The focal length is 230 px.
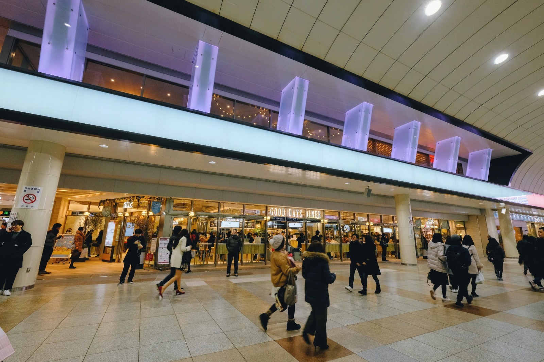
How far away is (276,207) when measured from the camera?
13.5 m

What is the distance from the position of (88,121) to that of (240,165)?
4.68 meters

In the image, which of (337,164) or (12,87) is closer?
(12,87)

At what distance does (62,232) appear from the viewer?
13.9 metres

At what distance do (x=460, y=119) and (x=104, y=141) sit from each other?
611 inches

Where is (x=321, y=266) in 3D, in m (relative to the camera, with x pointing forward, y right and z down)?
(3.49, 0.74, 1.28)

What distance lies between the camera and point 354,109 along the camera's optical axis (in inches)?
460

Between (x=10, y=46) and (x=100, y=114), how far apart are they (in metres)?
4.91

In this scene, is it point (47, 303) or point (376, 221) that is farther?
point (376, 221)

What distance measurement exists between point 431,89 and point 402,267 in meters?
8.91

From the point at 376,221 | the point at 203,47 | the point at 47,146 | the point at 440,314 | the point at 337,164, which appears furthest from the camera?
the point at 376,221

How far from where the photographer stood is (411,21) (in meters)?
7.48

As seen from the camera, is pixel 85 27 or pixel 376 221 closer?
pixel 85 27

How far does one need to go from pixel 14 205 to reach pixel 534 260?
1507 centimetres

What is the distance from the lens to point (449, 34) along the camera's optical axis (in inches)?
311

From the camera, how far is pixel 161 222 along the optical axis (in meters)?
10.9

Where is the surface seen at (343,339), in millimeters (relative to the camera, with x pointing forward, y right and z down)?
(3811, 1172, 2585)

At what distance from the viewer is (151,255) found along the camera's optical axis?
11.0 meters

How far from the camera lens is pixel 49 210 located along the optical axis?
267 inches

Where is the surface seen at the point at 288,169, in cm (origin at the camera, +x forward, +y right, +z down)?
(926, 67, -46)

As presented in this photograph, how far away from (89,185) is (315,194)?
1066 centimetres

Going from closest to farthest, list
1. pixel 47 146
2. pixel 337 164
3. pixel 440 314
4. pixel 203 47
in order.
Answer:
1. pixel 440 314
2. pixel 47 146
3. pixel 203 47
4. pixel 337 164

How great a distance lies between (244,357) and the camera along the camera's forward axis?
10.4ft
